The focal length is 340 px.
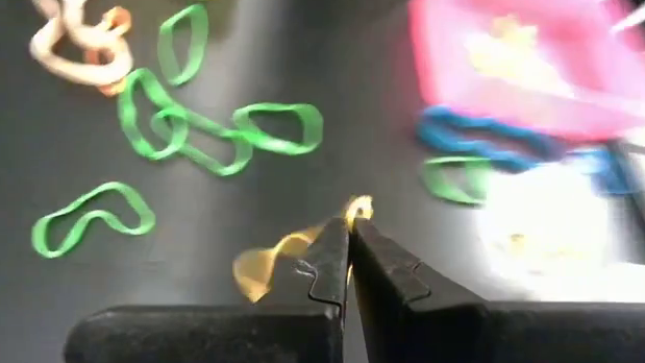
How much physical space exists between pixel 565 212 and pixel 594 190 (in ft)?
0.208

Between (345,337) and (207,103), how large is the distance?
0.670 feet

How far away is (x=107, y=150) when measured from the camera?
23.3cm

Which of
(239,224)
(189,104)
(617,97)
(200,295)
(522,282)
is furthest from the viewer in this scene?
(617,97)

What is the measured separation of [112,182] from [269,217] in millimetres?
108

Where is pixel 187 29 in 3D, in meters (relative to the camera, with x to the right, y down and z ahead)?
(-0.120, -0.134, 0.296)

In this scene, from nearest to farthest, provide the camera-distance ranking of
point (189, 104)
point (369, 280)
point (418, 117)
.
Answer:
1. point (369, 280)
2. point (189, 104)
3. point (418, 117)

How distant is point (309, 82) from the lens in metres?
0.314

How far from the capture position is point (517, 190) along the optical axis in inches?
13.30

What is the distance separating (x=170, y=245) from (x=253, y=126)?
111 millimetres

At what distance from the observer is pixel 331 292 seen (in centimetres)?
6.2

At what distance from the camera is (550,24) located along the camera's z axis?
1.491 ft

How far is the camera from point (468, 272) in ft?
0.922

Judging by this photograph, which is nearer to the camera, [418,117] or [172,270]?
[172,270]

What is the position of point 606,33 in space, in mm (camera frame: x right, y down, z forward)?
(356, -184, 418)

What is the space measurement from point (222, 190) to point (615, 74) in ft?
1.546

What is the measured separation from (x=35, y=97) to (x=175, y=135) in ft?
0.315

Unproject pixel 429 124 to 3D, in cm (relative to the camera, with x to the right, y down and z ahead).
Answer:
(10.4, -5.5, 32.8)

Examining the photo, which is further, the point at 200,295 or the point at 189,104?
the point at 189,104

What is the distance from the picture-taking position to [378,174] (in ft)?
0.965

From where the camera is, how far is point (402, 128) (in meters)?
0.325

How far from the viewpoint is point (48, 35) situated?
0.795 ft

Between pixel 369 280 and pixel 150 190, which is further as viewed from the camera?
pixel 150 190
